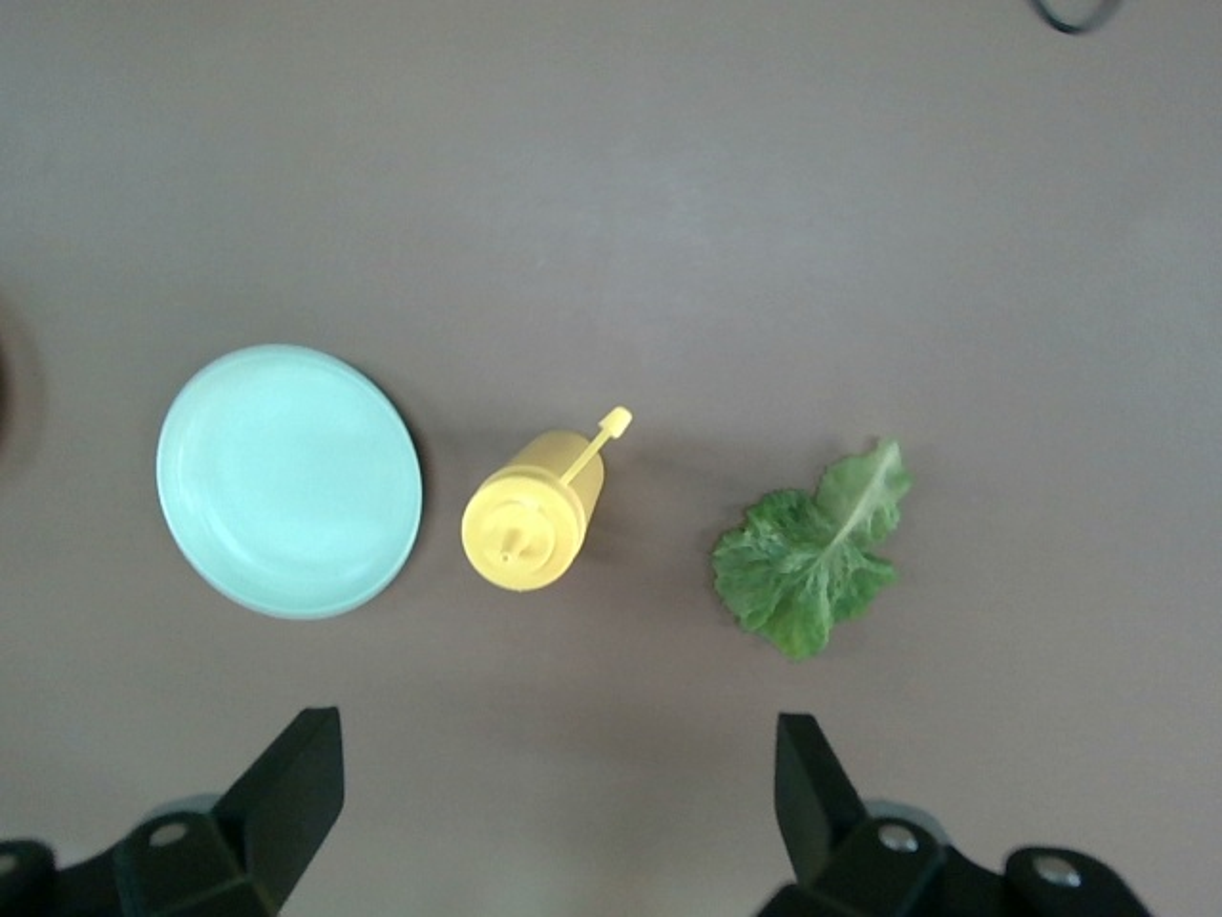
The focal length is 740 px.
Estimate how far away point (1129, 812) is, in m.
0.56
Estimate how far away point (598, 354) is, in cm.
52.5
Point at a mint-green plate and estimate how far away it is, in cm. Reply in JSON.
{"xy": [291, 488], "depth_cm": 55.2}
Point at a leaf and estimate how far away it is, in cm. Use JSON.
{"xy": [795, 568], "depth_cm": 52.7}
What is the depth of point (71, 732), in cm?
61.3
